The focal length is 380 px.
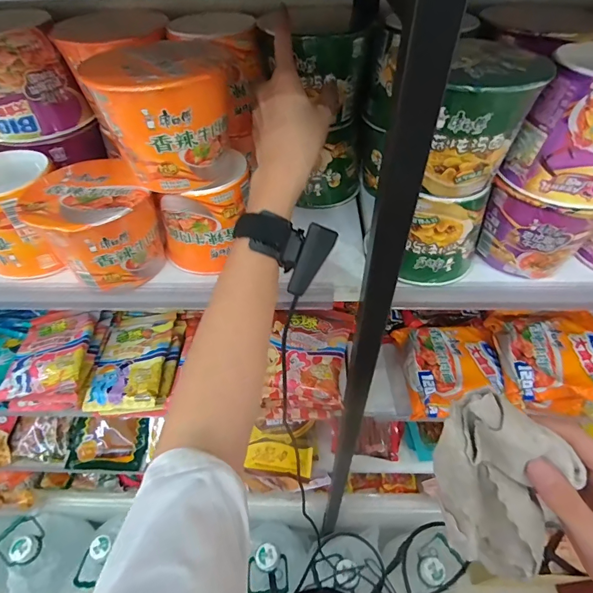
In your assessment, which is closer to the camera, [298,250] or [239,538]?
[239,538]

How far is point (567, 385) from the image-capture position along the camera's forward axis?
54.7 centimetres

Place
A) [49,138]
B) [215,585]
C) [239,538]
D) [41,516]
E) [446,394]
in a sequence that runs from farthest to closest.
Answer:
[41,516]
[446,394]
[49,138]
[239,538]
[215,585]

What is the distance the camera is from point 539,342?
59.3cm

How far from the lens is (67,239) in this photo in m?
0.361

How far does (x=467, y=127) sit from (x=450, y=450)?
25.3 cm

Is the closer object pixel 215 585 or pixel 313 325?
pixel 215 585

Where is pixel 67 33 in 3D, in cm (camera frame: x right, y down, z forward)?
(-28.7, -33.0, 47.5)

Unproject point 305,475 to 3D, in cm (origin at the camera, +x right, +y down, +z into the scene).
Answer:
(1.9, 39.1, 83.0)

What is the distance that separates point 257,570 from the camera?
1.008 m

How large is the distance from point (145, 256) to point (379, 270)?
256mm

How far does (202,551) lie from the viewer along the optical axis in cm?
21.1

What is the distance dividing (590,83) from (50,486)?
134.4 cm

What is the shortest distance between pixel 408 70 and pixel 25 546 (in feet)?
4.622

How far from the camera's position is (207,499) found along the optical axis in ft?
0.767

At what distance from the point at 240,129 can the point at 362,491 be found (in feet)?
3.354

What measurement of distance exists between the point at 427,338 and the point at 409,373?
0.073m

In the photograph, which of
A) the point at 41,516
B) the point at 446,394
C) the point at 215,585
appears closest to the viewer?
the point at 215,585

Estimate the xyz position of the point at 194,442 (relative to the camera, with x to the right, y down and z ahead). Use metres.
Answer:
(-0.076, 0.109, 0.282)

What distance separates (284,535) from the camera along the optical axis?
4.019 ft

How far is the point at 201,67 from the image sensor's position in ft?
1.090

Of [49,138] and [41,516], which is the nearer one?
[49,138]

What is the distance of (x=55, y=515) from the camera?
109.7 centimetres
